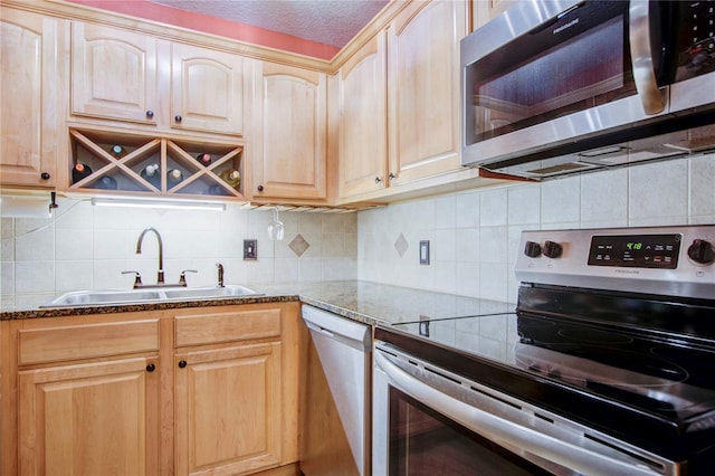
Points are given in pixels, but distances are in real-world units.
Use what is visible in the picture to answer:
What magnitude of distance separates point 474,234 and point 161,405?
146 centimetres

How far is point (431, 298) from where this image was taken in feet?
5.64

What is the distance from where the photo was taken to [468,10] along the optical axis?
4.31 feet

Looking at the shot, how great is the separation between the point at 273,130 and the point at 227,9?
2.57 feet

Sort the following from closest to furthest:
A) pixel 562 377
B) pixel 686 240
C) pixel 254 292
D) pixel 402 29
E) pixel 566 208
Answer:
pixel 562 377, pixel 686 240, pixel 566 208, pixel 402 29, pixel 254 292

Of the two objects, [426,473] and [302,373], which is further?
[302,373]

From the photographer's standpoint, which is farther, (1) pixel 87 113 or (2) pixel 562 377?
(1) pixel 87 113

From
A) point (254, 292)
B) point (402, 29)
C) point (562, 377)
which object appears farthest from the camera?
point (254, 292)

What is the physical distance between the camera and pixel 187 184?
1.96m

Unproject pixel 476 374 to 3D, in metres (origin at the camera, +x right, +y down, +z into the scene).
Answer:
(0.24, 0.28, 0.83)

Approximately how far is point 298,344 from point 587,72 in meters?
1.53

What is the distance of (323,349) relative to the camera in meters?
1.63

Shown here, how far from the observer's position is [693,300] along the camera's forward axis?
93 cm

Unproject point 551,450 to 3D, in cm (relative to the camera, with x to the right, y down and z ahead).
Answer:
(31, 34, 66)

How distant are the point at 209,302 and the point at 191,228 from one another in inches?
24.5

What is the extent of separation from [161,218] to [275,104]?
84 centimetres

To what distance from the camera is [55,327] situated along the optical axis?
58.6 inches

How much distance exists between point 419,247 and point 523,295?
779mm

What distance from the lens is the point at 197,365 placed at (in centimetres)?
171

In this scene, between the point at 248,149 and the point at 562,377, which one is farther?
the point at 248,149

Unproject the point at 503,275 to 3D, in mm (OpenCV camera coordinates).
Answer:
(565, 145, 1582)

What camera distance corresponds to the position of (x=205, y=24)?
7.64 ft

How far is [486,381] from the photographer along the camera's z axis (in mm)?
807
